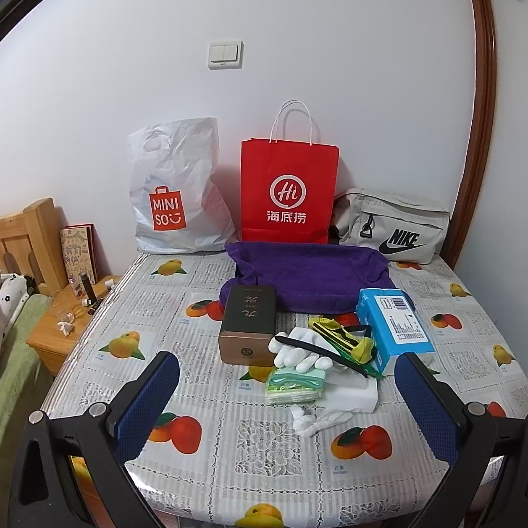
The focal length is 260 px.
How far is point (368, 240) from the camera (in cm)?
64.9
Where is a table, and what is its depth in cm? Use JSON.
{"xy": [216, 463], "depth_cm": 24.0}
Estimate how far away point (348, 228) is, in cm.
67.1
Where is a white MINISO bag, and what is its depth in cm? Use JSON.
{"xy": [174, 194], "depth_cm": 49.4}
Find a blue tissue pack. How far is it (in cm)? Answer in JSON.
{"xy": [395, 329], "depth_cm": 37.8}
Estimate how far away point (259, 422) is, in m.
0.297
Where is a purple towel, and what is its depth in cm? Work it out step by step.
Pixel: (309, 278)
Edge pixels: (234, 275), (392, 282)
Span in pixels = sqrt((392 - 234)^2 + (282 - 275)^2) = 158 px
True span: about 34.6 cm
Distance from the camera = focal length * true span / span in pixels = 260 * 34.6 / 158 = 56.9 cm
